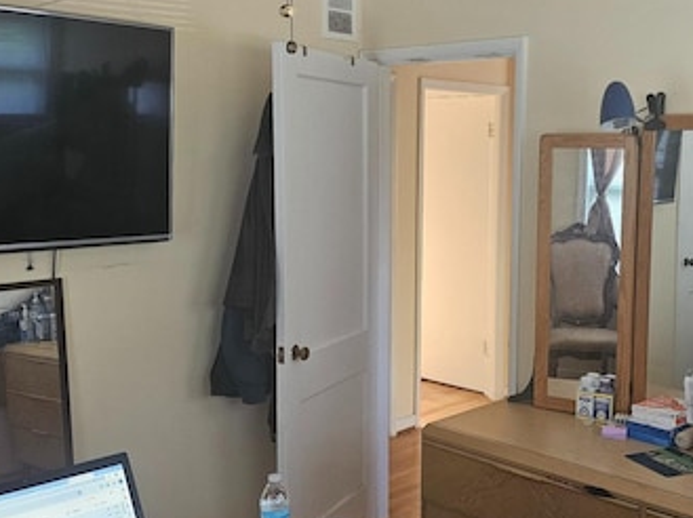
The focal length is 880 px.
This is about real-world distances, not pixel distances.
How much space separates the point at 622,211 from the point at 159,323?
5.59 feet

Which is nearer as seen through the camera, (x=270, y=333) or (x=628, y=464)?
(x=628, y=464)

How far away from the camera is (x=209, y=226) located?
3.42 metres

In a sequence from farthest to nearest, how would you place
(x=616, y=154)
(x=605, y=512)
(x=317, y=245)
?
(x=317, y=245) → (x=616, y=154) → (x=605, y=512)

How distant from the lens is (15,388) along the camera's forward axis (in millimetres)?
2952

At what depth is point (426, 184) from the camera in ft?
19.7

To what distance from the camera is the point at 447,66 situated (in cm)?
520

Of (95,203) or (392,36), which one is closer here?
(95,203)

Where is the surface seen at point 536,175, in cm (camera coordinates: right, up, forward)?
(71, 31, 324)

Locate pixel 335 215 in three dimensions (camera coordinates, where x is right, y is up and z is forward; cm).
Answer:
(-3, 17, 348)

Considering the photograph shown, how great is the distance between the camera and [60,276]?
3.04m

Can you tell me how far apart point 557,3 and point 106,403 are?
213cm

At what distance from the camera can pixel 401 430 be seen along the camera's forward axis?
5.28 meters

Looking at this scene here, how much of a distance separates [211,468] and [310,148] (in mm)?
1314

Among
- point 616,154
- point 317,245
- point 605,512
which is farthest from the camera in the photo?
point 317,245

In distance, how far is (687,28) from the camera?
2.76 m

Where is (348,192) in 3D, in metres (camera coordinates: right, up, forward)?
(0.01, 0.26, 3.55)

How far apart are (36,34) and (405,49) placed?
146 centimetres

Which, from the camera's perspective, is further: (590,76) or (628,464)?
(590,76)

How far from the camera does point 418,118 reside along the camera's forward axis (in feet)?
16.7

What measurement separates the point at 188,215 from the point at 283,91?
1.96ft

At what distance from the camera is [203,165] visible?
11.1ft

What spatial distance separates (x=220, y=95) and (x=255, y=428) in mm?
1341
